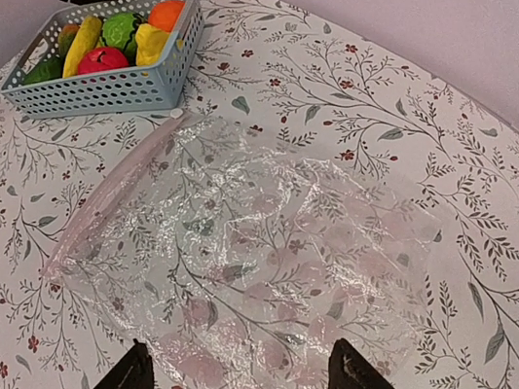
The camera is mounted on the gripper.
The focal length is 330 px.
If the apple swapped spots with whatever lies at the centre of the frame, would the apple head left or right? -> Right
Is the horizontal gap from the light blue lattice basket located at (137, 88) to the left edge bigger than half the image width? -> No
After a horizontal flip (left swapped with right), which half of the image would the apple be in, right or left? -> Right
